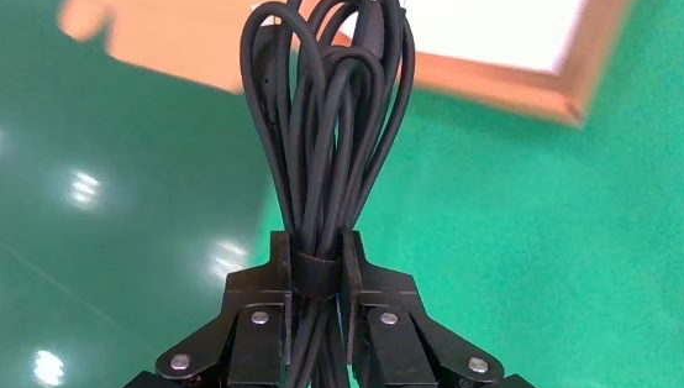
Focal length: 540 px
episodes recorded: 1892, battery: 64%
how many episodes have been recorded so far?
1892 episodes have been recorded so far.
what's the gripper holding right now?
a bundled-up black cable
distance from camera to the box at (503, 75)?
33.8 cm.
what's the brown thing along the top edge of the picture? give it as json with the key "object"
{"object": "cardboard box"}
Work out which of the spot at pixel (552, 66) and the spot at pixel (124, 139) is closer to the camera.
The spot at pixel (552, 66).
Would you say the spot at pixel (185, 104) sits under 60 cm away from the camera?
Yes.
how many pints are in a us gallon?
8 pints
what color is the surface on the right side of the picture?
bright green
